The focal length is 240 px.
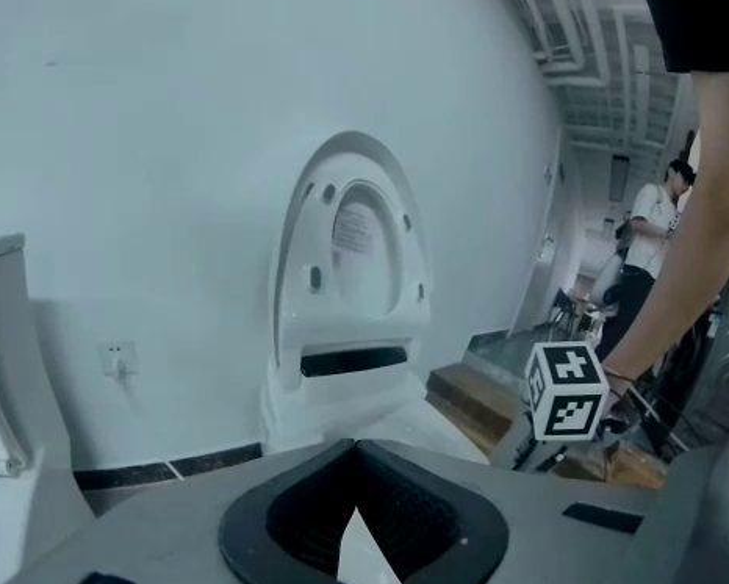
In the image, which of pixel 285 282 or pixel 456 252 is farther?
pixel 456 252

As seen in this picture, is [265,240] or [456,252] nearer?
[265,240]

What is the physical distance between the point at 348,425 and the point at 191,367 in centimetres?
39.4

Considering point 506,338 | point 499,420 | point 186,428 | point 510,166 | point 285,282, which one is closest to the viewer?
point 285,282

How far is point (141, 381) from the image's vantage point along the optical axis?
388 mm

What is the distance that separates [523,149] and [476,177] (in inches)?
24.97

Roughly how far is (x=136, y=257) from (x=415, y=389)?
2.328ft

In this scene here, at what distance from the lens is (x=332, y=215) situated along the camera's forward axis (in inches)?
17.38

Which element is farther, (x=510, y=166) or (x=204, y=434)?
(x=510, y=166)

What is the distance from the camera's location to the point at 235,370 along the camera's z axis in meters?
0.535

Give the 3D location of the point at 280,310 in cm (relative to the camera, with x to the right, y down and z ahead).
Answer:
(-13.4, 2.9, 36.5)

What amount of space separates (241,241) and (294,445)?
0.430 meters

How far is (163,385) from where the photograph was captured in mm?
424

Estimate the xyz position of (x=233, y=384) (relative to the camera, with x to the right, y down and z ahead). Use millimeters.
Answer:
(-346, 238, 540)

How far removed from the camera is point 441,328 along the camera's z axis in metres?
1.143

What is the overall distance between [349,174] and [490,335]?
1.520m

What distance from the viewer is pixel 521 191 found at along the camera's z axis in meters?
1.298

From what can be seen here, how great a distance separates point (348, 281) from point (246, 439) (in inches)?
23.06

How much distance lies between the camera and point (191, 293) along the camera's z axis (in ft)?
1.430

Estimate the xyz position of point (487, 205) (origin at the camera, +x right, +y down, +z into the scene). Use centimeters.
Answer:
(60.6, -43.7, 109.8)

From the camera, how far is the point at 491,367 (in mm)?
1335

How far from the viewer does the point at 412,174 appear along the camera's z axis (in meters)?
0.752

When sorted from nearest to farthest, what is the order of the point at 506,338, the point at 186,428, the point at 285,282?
the point at 285,282, the point at 186,428, the point at 506,338
